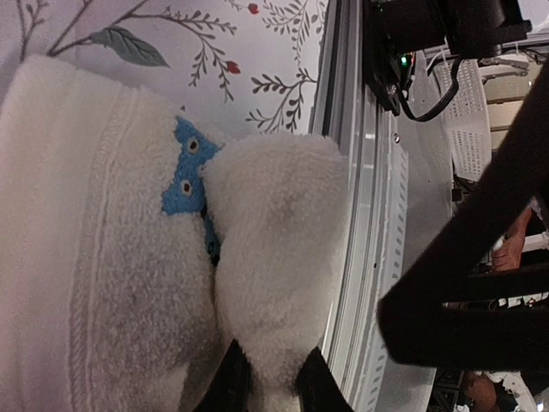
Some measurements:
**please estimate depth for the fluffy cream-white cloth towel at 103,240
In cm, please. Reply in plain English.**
In this image, the depth of the fluffy cream-white cloth towel at 103,240 is roughly 6.8 centimetres.

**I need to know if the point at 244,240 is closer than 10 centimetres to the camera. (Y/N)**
Y.

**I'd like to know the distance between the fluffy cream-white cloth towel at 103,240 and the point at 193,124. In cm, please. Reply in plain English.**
Straight-line distance, the fluffy cream-white cloth towel at 103,240 to the point at 193,124: 4.7 centimetres.

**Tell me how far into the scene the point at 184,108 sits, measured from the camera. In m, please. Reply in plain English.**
From the lens, the point at 184,108 is about 0.100 metres away.

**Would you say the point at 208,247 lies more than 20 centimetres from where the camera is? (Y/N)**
N.

